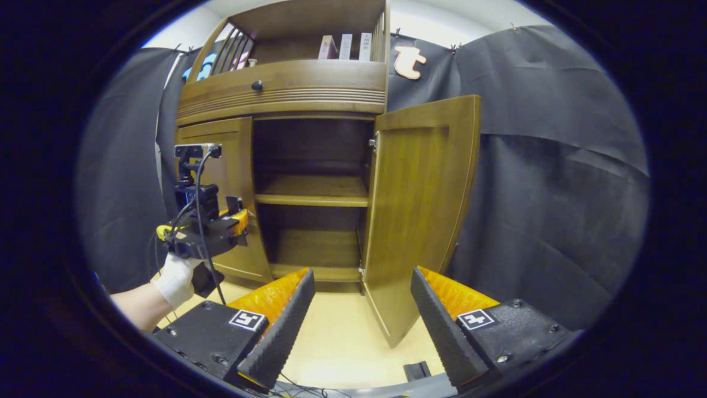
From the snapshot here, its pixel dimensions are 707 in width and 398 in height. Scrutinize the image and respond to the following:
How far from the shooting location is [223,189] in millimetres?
403

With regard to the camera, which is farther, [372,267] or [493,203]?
[493,203]

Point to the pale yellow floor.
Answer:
[348,343]

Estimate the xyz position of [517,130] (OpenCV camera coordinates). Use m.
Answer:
(0.668, -0.319, 0.520)

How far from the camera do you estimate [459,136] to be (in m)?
0.151

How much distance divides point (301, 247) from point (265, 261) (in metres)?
0.219

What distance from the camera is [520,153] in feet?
1.765

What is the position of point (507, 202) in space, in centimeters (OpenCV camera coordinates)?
(66.9, 2.0, 64.1)

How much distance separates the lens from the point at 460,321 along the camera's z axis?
0.208 feet

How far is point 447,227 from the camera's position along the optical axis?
173 mm

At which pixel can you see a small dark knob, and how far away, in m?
(256, 85), 0.312 m

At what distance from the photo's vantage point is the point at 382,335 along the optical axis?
412 mm

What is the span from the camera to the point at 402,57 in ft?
2.525

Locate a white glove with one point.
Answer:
[176,280]

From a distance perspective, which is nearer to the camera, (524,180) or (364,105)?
(364,105)

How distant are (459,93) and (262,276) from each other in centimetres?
138.7

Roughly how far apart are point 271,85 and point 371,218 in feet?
1.377

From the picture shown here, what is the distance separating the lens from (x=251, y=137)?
371 millimetres

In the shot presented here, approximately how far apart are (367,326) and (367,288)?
0.141 meters

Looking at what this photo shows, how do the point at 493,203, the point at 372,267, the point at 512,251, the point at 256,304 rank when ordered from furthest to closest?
the point at 493,203 → the point at 512,251 → the point at 372,267 → the point at 256,304
